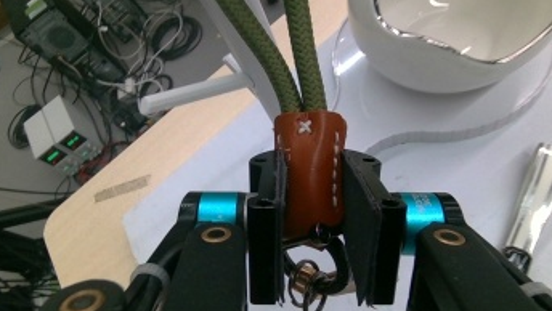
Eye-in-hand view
Can you tell how much farther the camera is from the point at [4, 7] than from the point at [448, 66] in mm? Digits only.
Answer:
1003
depth of the point at [167, 189]
Measure in mm. Digits only.
Answer:
318
What is the depth value of the point at [61, 88] in mm? Digits only.
Answer:
1535
Between the point at [499, 173] and the point at [167, 189], what's the distance in mm? Digits only.
Answer:
267
Could you work out the distance between the point at [448, 66] and the point at [4, 7] in mm? Digits only.
Answer:
1520
Tell me how far into the scene the point at [103, 18] sits, measured from the camera. Measure in mm. Digits only.
Answer:
1338
I need to know which of the point at [105, 199] and the point at [499, 173] is farther from the camera.
Answer:
point at [105, 199]
